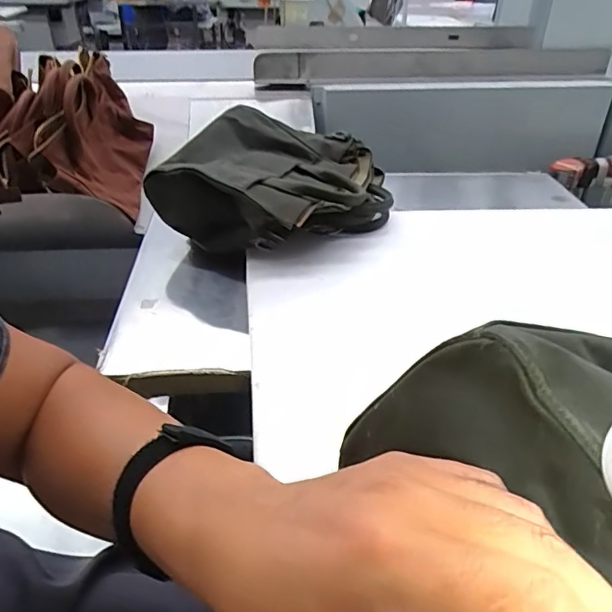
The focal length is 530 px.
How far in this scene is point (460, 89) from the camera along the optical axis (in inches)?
44.09

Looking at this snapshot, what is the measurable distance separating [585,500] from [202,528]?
15.2 cm

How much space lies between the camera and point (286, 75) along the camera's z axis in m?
1.160

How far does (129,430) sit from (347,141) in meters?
0.578

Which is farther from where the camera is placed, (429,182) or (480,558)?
(429,182)

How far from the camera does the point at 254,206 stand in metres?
0.578

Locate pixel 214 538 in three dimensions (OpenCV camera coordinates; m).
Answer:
(-0.037, 0.093, 0.210)

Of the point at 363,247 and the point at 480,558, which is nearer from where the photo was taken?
the point at 480,558

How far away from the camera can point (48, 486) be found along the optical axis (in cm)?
34.1

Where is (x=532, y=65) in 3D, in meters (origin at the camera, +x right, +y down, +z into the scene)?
(0.513, -0.545, 1.188)

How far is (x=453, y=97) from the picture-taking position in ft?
3.675

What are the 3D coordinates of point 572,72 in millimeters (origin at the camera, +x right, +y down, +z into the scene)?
(591, -517, 1164)

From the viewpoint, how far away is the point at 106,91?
96.5 cm

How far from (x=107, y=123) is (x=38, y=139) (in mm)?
180

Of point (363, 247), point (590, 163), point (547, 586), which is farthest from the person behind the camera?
point (590, 163)

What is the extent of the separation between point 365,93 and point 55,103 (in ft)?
2.023

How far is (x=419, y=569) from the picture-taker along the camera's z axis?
15.1 centimetres

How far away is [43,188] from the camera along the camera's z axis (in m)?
0.829

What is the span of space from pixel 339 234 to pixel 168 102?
0.691m

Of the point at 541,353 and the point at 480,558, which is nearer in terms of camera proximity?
the point at 480,558

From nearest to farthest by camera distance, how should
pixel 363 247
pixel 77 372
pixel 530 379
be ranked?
pixel 530 379
pixel 77 372
pixel 363 247

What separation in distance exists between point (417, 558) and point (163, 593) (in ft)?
1.179

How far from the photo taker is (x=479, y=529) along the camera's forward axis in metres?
0.163
